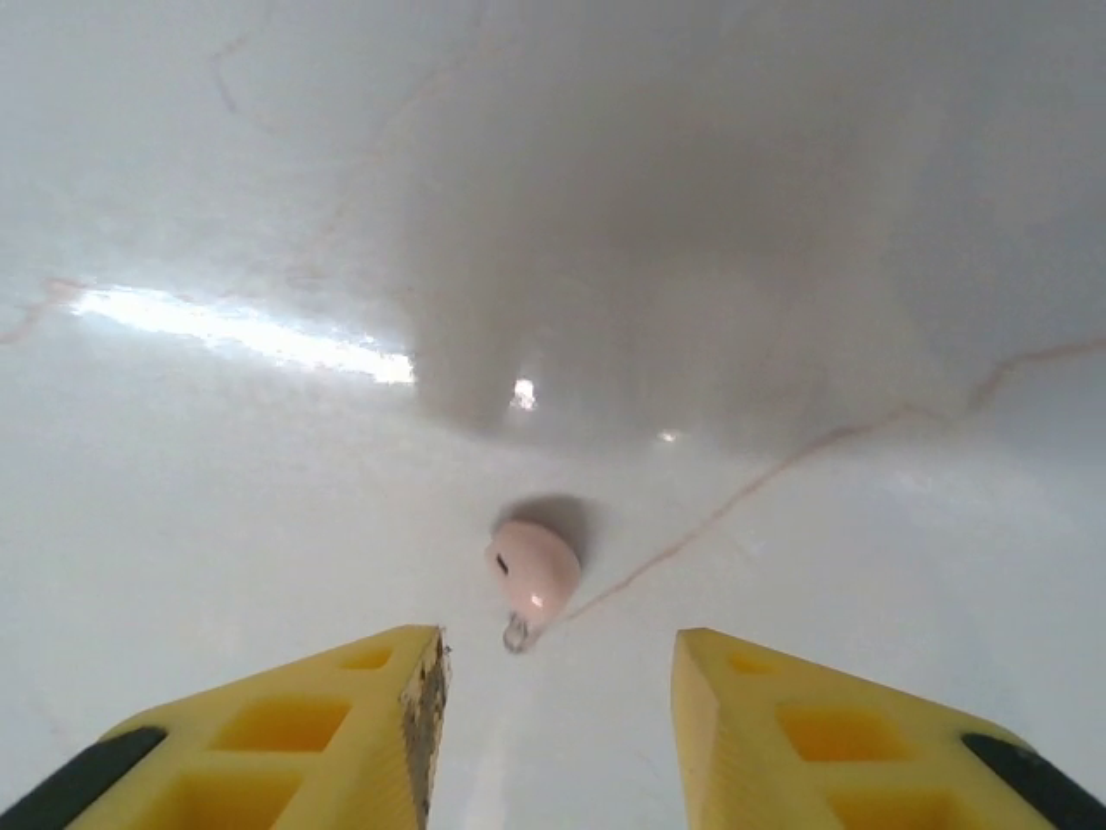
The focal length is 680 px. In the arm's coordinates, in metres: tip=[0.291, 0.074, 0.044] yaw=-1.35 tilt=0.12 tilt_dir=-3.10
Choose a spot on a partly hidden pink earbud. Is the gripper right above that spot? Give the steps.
Partly hidden pink earbud: pixel (536, 566)
Spot straight below the gripper: (562, 511)
Error right in the image: about -0.004 m
Error up in the image: about -0.008 m
Image right, in the arm's axes = (cos(yaw), sin(yaw)) = (cos(-1.35), sin(-1.35)) = (0.219, -0.976)
Image up, in the arm's axes = (-sin(yaw), cos(yaw)) = (0.976, 0.219)
Move = error right * image right + error up * image up = -0.004 * (0.219, -0.976) + (-0.008) * (0.976, 0.219) = (-0.009, 0.002) m
New position = tip + move = (0.291, 0.074) + (-0.009, 0.002) = (0.282, 0.076) m
Length of the move = sqrt((-0.009)^2 + 0.002^2) = 0.009 m
Lined up (within 0.02 m)? 0.009 < 0.02, so yes
